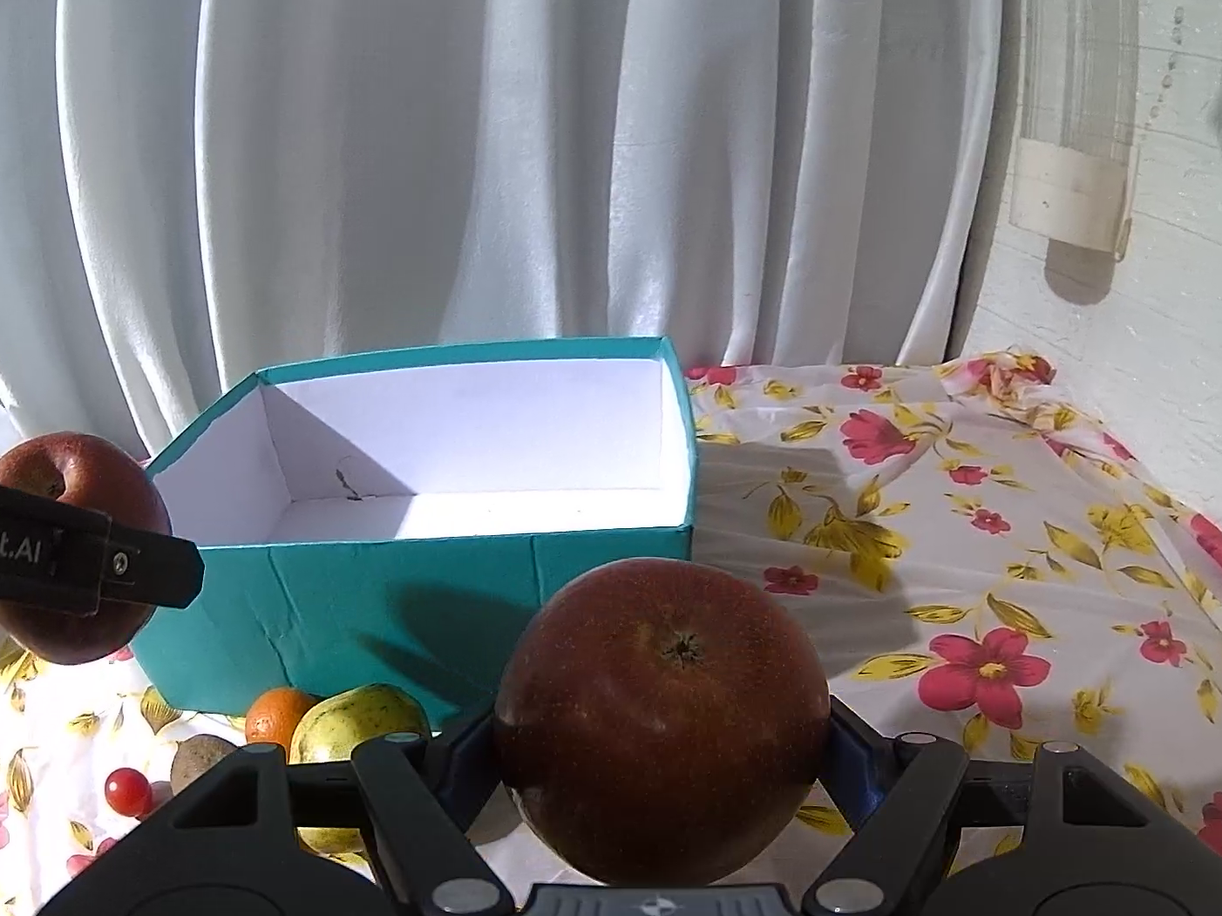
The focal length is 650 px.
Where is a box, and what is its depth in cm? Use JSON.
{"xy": [380, 516], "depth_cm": 41.8}
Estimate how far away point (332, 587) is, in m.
0.224
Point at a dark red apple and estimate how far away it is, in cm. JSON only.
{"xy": [661, 709], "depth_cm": 9.8}
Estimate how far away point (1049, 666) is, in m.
0.306
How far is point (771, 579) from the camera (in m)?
0.366
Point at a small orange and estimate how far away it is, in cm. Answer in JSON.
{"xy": [274, 716], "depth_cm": 23.6}
